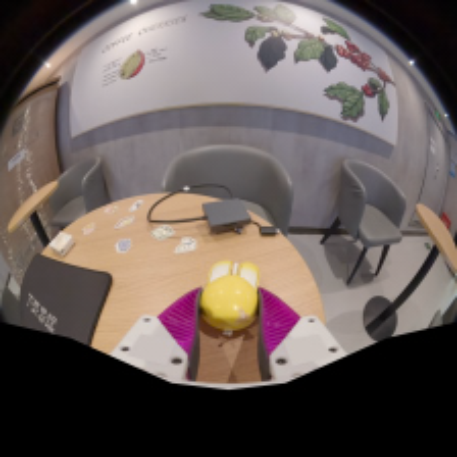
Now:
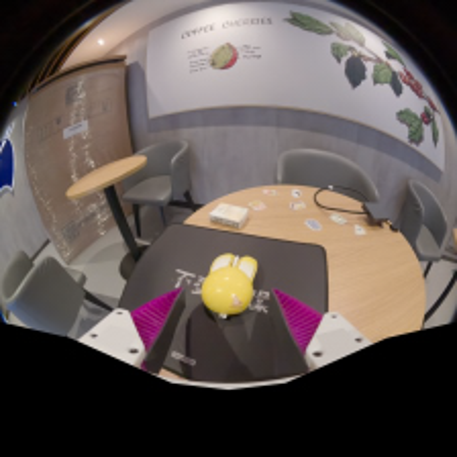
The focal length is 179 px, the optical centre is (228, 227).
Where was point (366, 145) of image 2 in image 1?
[284, 131]
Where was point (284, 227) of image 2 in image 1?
[94, 252]
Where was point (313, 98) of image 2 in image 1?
[217, 91]
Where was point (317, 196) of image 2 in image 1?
[157, 205]
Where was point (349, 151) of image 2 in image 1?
[263, 141]
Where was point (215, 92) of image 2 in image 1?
[122, 103]
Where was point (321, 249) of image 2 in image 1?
[108, 278]
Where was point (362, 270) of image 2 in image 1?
[151, 309]
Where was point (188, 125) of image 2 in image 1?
[101, 140]
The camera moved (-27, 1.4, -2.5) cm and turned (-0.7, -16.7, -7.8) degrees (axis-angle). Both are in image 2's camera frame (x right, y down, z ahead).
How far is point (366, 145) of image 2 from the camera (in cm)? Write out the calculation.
Match in image 1: (284, 131)
Lens distortion: too large to triangulate
Depth by eye ≈ 90.7 cm
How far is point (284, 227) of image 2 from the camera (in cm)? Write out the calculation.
Match in image 1: (94, 252)
Lens distortion: too large to triangulate
Depth by eye ≈ 33.3 cm
